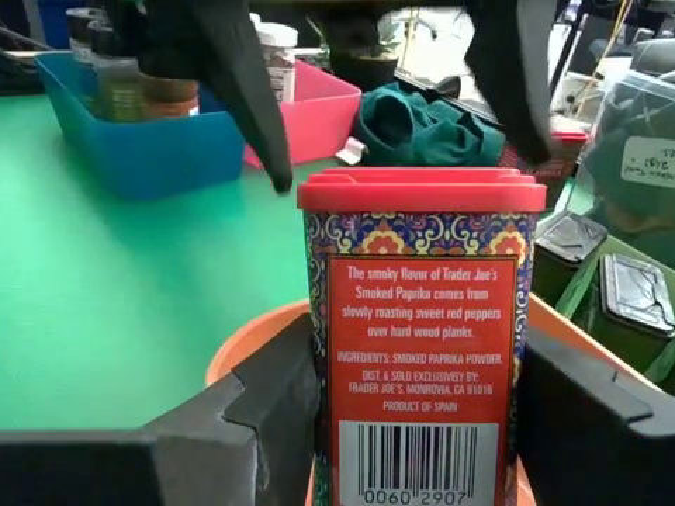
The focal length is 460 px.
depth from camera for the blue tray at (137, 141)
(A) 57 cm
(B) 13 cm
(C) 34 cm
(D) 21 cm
C

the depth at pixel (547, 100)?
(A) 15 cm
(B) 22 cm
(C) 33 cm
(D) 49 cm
A

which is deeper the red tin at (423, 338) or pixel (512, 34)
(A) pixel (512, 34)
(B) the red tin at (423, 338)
A

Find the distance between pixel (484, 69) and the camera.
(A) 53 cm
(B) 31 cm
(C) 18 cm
C

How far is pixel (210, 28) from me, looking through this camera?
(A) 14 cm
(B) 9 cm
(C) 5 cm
A

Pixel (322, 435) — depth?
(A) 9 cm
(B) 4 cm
A

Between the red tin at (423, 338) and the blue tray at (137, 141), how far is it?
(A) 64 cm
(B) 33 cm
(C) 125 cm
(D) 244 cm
B

